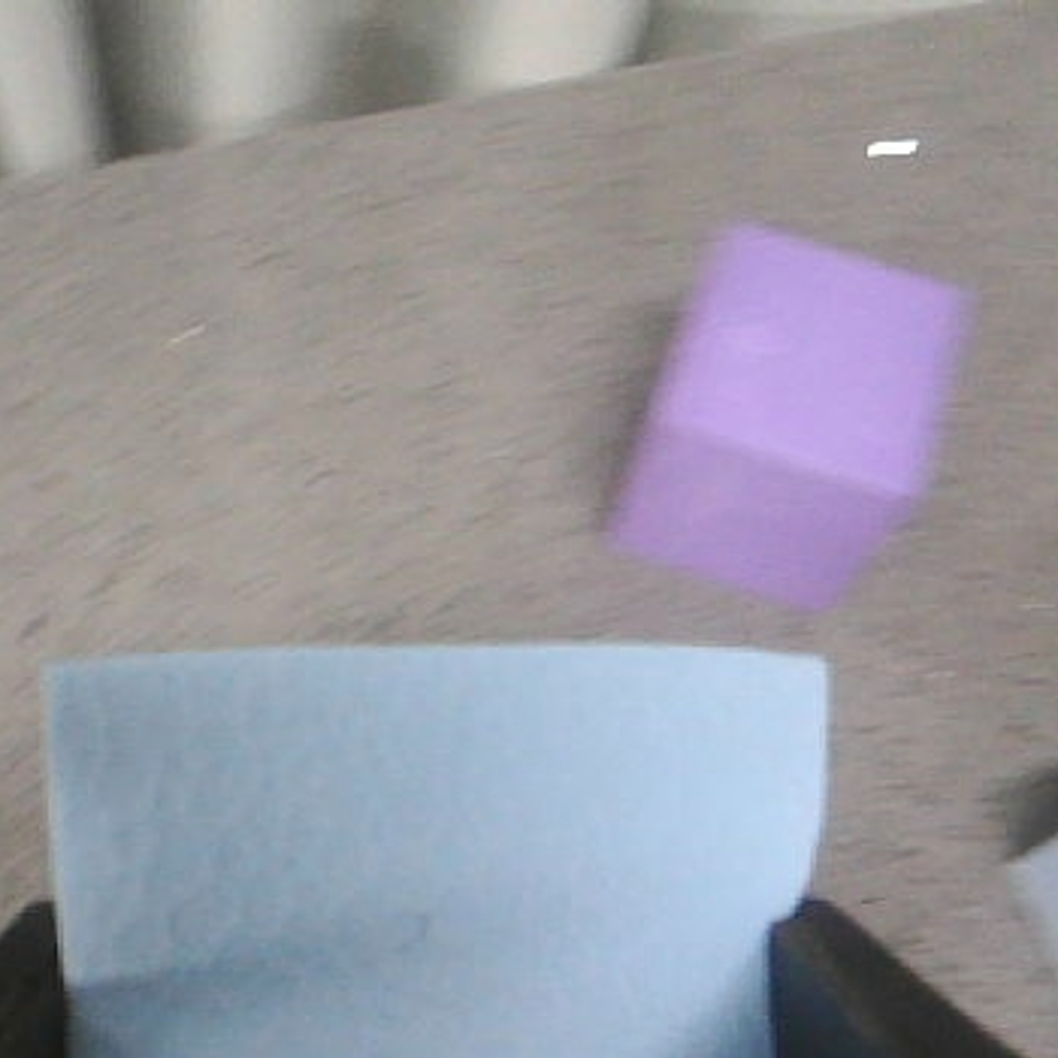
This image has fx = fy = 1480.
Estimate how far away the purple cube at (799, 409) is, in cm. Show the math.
Physical size ≈ 8.2 cm
Endpoints: (743, 586), (849, 254)
Apparent size = √((849 − 743)² + (586 − 254)²) = 349 px
Depth = focal length × physical size / apparent size = 1480 × 8.2 / 349 = 34.8 cm
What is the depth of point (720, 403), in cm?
33.1
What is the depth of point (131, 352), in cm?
39.6
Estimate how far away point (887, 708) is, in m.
0.371
